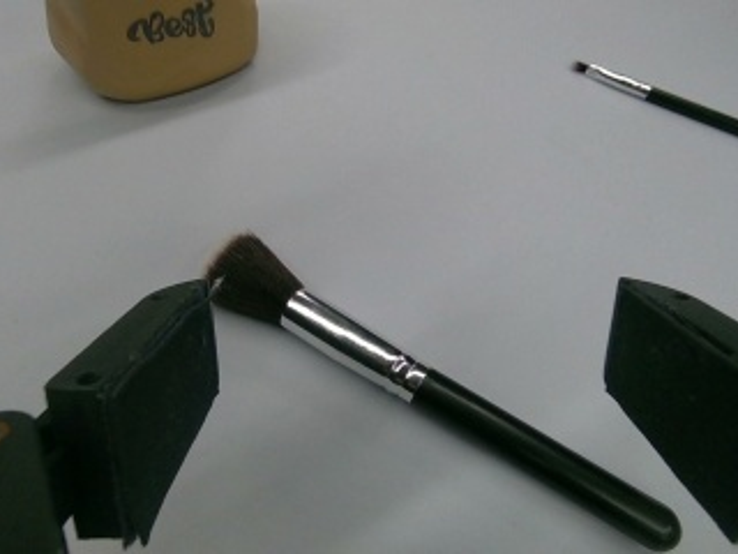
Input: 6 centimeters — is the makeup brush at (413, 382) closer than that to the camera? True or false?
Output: False
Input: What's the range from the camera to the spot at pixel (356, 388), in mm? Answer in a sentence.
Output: The spot at pixel (356, 388) is at a depth of 149 millimeters.
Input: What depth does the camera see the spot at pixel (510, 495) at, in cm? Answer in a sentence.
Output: The spot at pixel (510, 495) has a depth from the camera of 13.4 centimeters.
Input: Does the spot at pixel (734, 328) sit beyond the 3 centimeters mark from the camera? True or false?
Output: True
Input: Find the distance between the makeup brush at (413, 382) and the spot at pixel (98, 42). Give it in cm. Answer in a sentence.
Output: In the real scene, the makeup brush at (413, 382) and the spot at pixel (98, 42) are separated by 17.1 centimeters, point to point.
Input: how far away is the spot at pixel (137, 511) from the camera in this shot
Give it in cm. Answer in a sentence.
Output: The spot at pixel (137, 511) appears at a camera distance of 6.8 centimeters.
